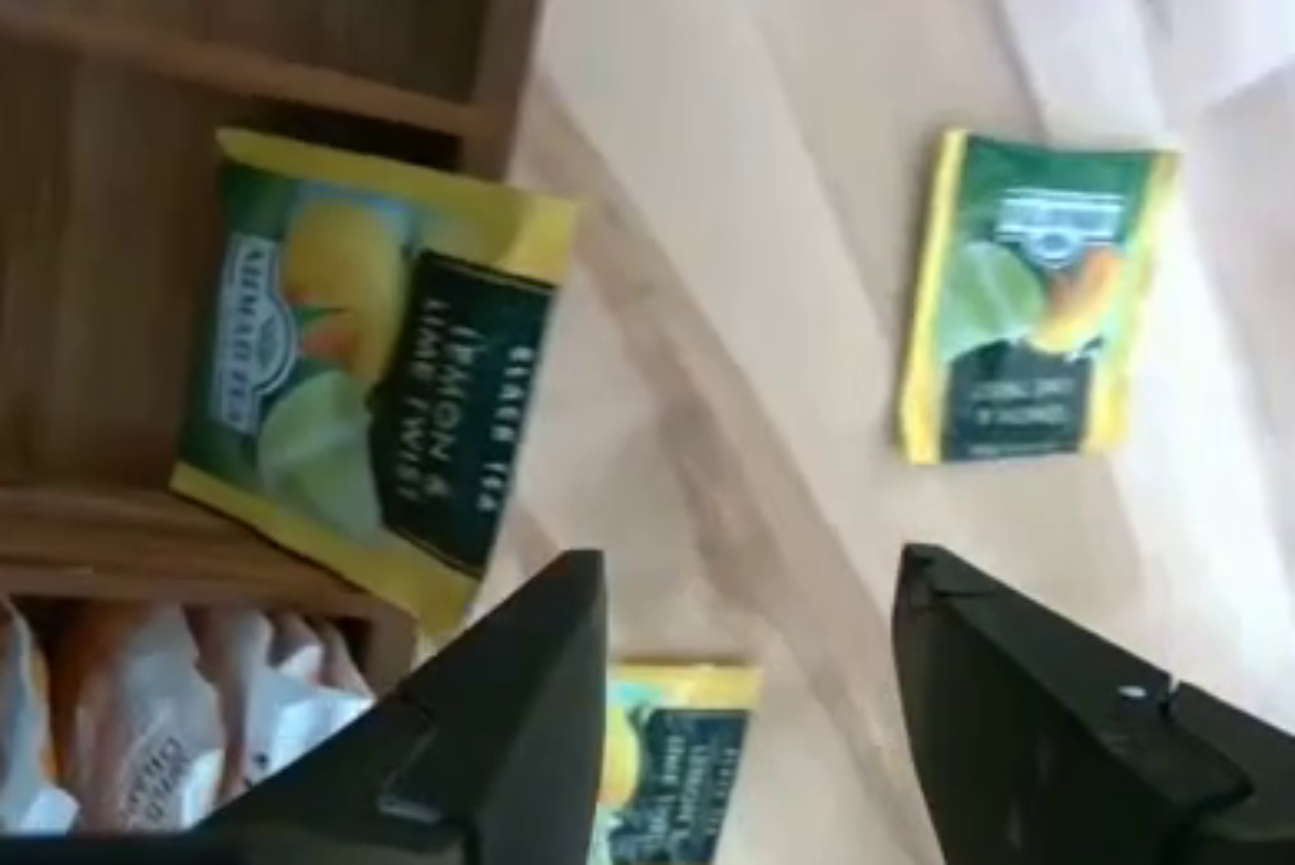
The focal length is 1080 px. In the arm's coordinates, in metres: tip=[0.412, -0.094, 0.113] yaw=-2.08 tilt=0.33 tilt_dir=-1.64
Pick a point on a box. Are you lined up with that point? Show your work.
Box: pixel (77, 283)
Going straight down, the gripper lands at: (547, 391)
Error right in the image ~ -0.082 m
Error up in the image ~ 0.025 m
Image right, in the arm's axes = (cos(yaw), sin(yaw)) = (cos(-2.08), sin(-2.08)) = (-0.487, -0.873)
Image up, in the arm's axes = (-sin(yaw), cos(yaw)) = (0.873, -0.487)
Move = error right * image right + error up * image up = -0.082 * (-0.487, -0.873) + 0.025 * (0.873, -0.487) = (0.062, 0.059) m
New position = tip + move = (0.412, -0.094) + (0.062, 0.059) = (0.474, -0.035) m
Distance to move = sqrt(0.062**2 + 0.059**2) = 0.086 m
Lined up (within 0.02 m)? 0.086 >= 0.02, so no
